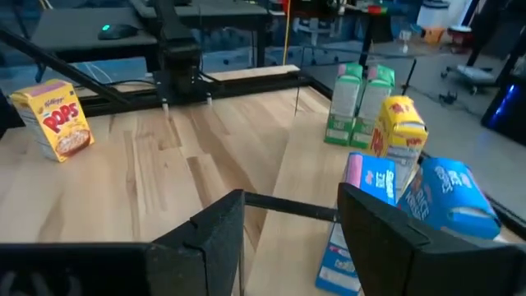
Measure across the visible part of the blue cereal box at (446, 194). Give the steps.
Real size ≈ 7.6 cm
Edge pixels: (414, 178), (498, 219)
Size in the image = √((498 − 414)² + (219 − 178)²) = 93 px
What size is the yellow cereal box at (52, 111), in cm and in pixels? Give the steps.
Real size ≈ 12.4 cm
Edge pixels: (38, 86), (75, 152)
Size in the image = √((75 − 38)² + (152 − 86)²) = 76 px
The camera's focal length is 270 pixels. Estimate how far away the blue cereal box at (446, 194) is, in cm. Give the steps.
Distance = focal length × real size / size in the image = 270 × 7.6 / 93 = 22.1 cm
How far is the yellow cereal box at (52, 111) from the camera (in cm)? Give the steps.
Distance = focal length × real size / size in the image = 270 × 12.4 / 76 = 44.1 cm
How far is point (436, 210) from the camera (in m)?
0.209
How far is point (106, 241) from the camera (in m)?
0.350
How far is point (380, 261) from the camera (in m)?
0.073
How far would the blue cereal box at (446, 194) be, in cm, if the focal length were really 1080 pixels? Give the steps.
Distance = focal length × real size / size in the image = 1080 × 7.6 / 93 = 88.3 cm
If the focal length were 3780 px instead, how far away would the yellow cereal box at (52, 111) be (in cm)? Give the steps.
Distance = focal length × real size / size in the image = 3780 × 12.4 / 76 = 616.7 cm
